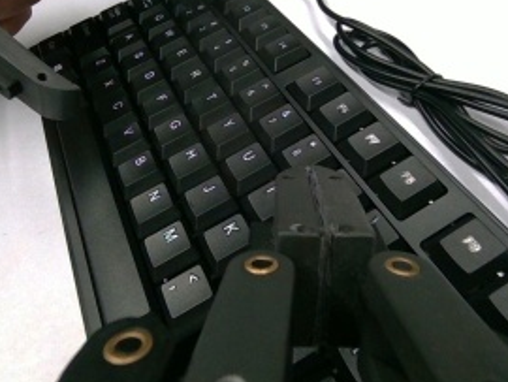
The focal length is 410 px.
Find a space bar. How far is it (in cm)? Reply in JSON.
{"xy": [121, 296], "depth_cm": 13.5}
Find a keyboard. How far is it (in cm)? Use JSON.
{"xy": [224, 106], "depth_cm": 17.0}
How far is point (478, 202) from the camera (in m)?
0.127
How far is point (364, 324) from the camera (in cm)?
7.4
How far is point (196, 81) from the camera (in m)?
0.182
